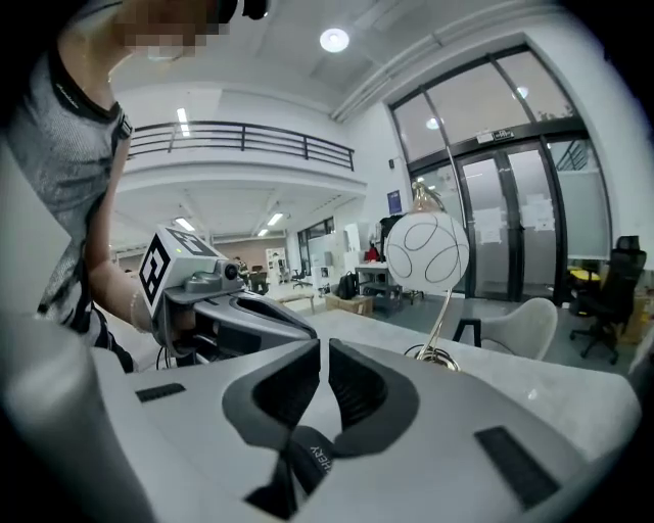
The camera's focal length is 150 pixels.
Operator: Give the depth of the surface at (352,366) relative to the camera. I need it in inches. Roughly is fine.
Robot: 3 in
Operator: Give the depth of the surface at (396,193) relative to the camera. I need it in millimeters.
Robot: 2644 mm
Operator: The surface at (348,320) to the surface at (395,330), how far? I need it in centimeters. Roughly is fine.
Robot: 22 cm
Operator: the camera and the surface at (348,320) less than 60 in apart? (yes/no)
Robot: Yes
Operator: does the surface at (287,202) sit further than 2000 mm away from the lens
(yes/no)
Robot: Yes
